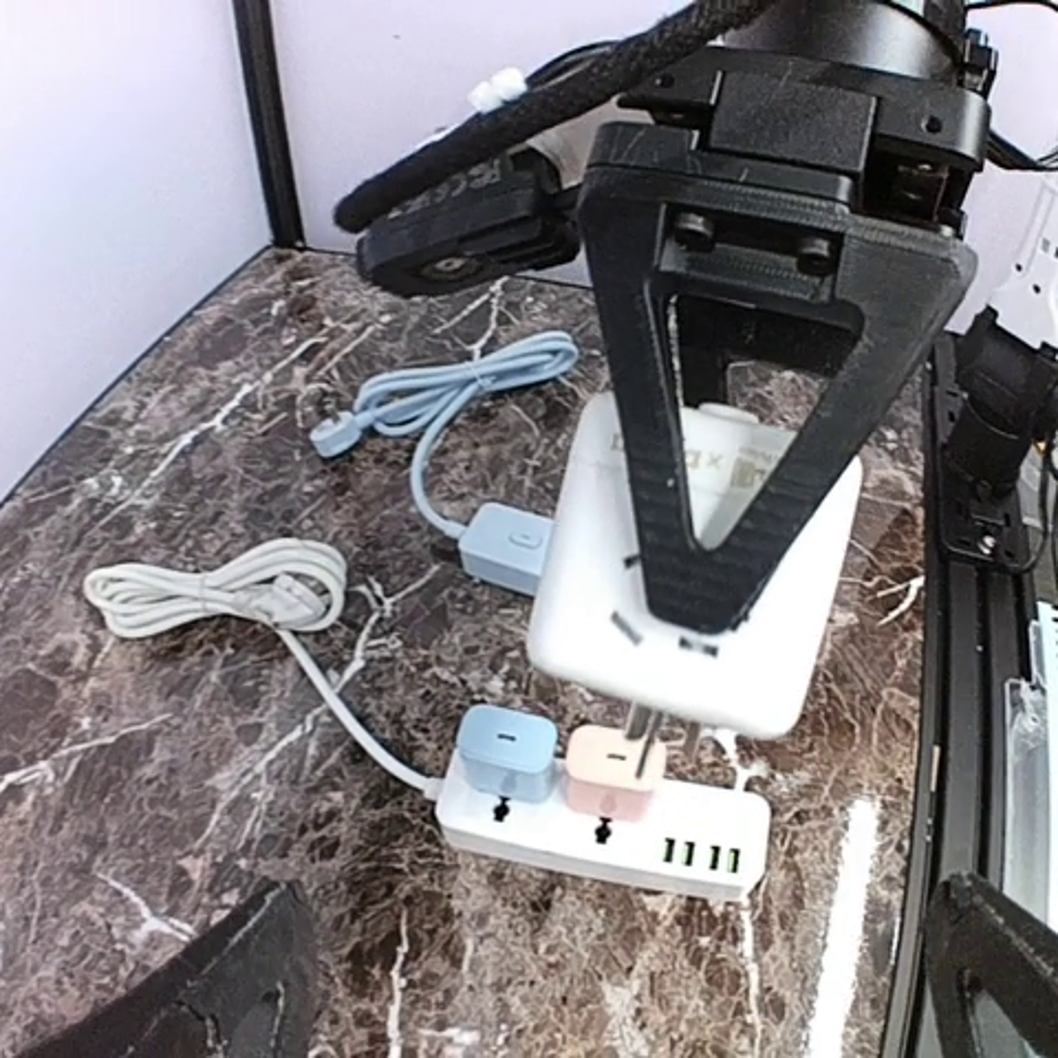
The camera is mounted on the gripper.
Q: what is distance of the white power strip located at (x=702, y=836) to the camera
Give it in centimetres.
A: About 33.6 cm.
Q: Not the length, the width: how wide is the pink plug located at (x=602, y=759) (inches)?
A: I'd put it at 1.6 in.
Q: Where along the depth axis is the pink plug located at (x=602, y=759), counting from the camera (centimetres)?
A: Around 31.8 cm.
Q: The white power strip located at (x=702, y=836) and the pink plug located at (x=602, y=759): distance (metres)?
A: Roughly 0.067 m.
